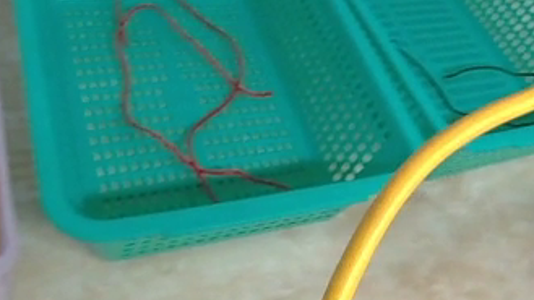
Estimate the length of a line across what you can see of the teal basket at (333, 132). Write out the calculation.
Actual span ≈ 26.0 cm
Edge pixels: (25, 79), (361, 29)
Apparent span = √((361 - 25)² + (79 - 29)²) = 340 px
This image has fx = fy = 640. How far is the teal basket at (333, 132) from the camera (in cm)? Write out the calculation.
Distance = focal length × actual span / apparent span = 640 × 26.0 / 340 = 48.9 cm
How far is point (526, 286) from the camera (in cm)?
53.9
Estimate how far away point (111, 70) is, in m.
0.56
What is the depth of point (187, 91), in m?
0.57
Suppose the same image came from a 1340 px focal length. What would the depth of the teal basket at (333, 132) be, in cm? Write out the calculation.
Distance = focal length × actual span / apparent span = 1340 × 26.0 / 340 = 102.5 cm
